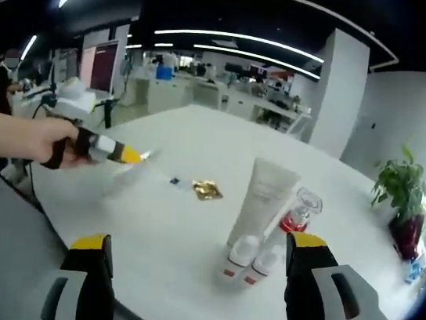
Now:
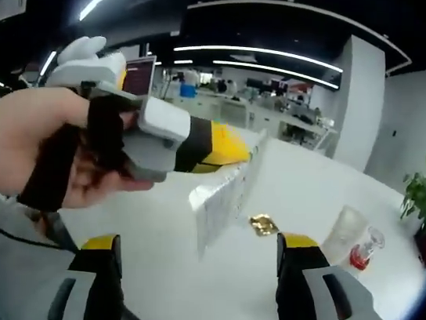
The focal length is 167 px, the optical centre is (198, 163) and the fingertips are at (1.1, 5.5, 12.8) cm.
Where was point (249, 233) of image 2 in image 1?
[191, 197]
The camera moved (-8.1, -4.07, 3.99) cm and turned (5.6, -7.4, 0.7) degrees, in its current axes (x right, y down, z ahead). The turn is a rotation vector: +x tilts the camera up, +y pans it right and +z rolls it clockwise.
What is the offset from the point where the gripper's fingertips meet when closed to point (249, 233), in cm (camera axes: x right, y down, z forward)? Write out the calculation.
In image 1: (191, 197)
Lens distortion: too large to triangulate
Depth by eye ≈ 33.2 cm
Right of the camera ≈ 11.3 cm
Down from the camera ≈ 15.5 cm
From the fingertips = (right, down, depth) − fingertips = (11.3, 15.5, 33.2) − (1.1, 5.5, 12.8) = (10.2, 10.0, 20.4) cm
Would closing now pinch that exact spot? no
